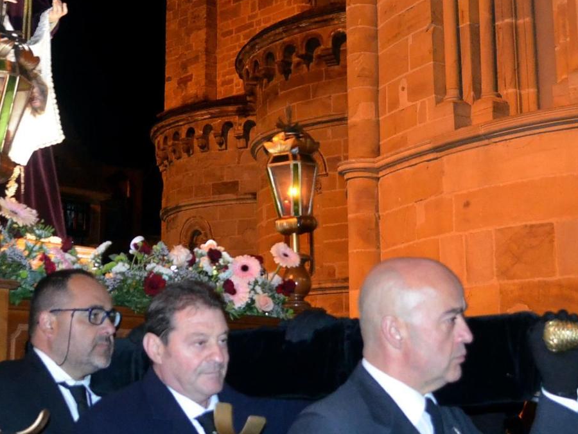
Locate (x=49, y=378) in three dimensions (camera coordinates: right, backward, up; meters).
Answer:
(-0.89, -3.78, -0.59)

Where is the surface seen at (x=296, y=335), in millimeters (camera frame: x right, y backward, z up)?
(25, -3531, -410)

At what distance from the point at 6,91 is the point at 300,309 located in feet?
8.16

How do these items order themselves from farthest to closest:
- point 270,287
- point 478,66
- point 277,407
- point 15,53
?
point 478,66 → point 270,287 → point 15,53 → point 277,407

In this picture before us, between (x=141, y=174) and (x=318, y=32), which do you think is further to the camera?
(x=141, y=174)

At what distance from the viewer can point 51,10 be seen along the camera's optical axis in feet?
22.8

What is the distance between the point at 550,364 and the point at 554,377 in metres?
0.05

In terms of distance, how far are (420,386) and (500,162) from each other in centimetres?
764

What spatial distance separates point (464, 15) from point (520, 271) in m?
2.93

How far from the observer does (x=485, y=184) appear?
10.3 metres

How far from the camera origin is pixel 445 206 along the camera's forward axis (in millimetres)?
10754

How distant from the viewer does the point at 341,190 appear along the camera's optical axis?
16.8m

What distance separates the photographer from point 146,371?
396cm

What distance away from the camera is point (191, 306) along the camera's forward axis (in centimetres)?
322

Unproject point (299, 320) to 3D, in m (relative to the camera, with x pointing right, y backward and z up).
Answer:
(0.04, -3.56, -0.36)

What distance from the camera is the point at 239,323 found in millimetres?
6202

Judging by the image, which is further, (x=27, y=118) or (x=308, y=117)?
(x=308, y=117)

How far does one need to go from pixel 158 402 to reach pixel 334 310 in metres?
13.1

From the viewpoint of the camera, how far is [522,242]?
9952mm

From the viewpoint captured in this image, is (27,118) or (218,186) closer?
(27,118)

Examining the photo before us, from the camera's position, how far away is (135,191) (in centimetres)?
4754

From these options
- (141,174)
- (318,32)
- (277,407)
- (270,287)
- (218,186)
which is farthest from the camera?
(141,174)

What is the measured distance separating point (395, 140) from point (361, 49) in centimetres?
130
